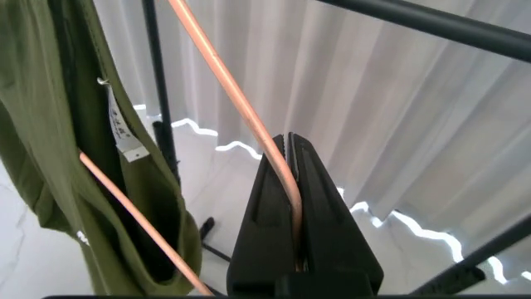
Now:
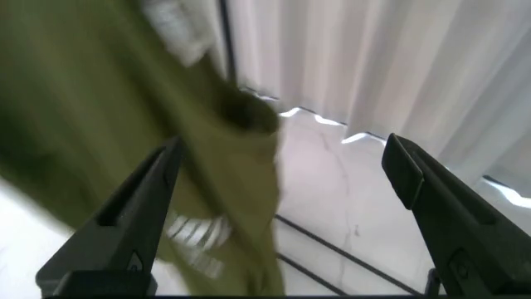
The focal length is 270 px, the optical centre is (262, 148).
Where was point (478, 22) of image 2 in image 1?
[383, 83]
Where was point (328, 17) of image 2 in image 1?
[265, 63]
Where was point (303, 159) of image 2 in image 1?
[239, 190]
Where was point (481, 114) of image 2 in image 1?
[389, 157]
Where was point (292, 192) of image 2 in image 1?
[227, 223]
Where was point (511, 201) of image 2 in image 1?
[414, 232]
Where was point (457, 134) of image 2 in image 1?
[372, 173]
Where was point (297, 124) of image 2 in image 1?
[236, 156]
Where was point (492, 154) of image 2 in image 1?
[398, 191]
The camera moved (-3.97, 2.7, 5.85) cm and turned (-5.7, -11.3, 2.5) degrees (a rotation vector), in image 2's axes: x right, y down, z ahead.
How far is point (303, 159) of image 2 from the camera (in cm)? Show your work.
Match in image 1: (239, 190)
Lens distortion: small
Corrected for the turn = (239, 190) rotated by (5.7, 11.3, -2.5) degrees = (294, 163)
Disparity in x = 294 - 303 = -9 px, too small to triangulate
Depth ≈ 139.6 cm
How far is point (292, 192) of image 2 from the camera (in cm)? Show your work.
Match in image 1: (227, 223)
Lens distortion: small
Corrected for the turn = (227, 223) rotated by (5.7, 11.3, -2.5) degrees = (283, 195)
Disparity in x = 283 - 292 = -9 px, too small to triangulate
Depth ≈ 127.6 cm
